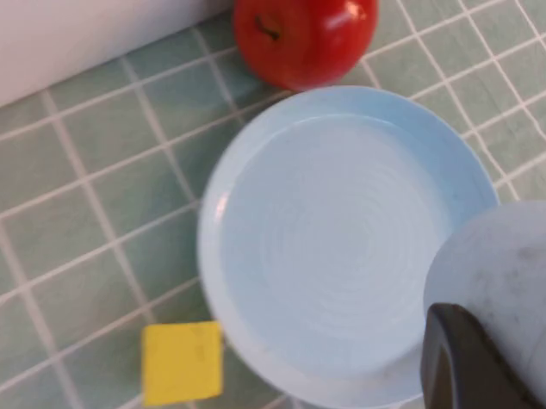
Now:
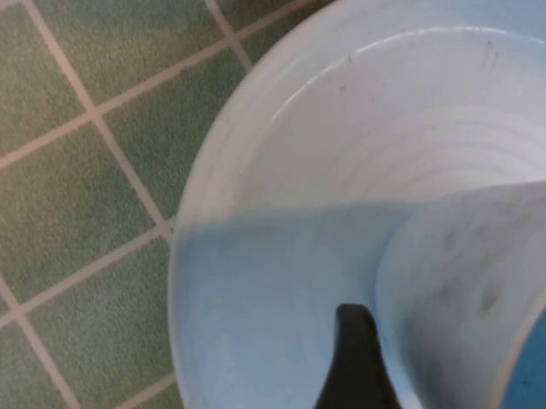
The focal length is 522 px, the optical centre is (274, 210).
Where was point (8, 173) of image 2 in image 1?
[119, 171]
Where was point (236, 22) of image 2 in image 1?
[239, 105]
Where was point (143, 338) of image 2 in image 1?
[185, 260]
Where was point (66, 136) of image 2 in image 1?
[150, 155]
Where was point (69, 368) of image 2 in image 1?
[145, 272]
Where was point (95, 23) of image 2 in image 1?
[168, 101]
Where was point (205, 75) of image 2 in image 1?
[222, 130]
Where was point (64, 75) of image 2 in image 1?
[151, 125]
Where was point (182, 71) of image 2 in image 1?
[211, 127]
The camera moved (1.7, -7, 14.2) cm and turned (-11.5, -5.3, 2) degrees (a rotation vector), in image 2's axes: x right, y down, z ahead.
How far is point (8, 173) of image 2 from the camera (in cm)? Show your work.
Same point in image 1: (119, 171)
Lens distortion: small
Without the rotation = (119, 171) rotated by (11.5, 5.3, -2) degrees = (163, 69)
Shift in x = 163 - 8 = 155 px
Pixels from centre = 163 - 274 = -111 px
Depth = (focal length * move right - pixels from centre * move ahead) / shift = (522 * 1.7 - (-111) * 14.2) / 155 = (887.4 - (-1576.2)) / 155 = 2463.6 / 155 = 15.9 cm
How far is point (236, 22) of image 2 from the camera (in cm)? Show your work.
Same point in image 1: (239, 105)
Lens distortion: small
Without the rotation = (239, 105) rotated by (11.5, 5.3, -2) degrees = (281, -9)
Shift in x = 281 - 236 = 45 px
Pixels from centre = 281 - 274 = 7 px
Depth = (focal length * move right - pixels from centre * move ahead) / shift = (522 * 1.7 - 7 * 14.2) / 45 = (887.4 - 99.4) / 45 = 788 / 45 = 17.5 cm
